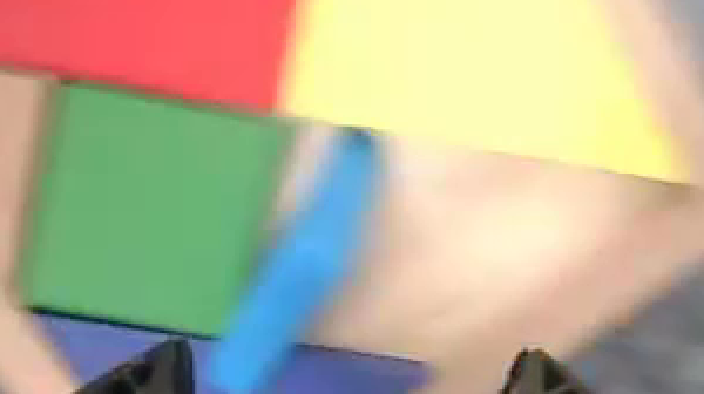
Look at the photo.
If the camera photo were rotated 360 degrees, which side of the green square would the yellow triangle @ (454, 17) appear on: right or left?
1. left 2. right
2
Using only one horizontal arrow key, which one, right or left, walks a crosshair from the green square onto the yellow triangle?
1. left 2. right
2
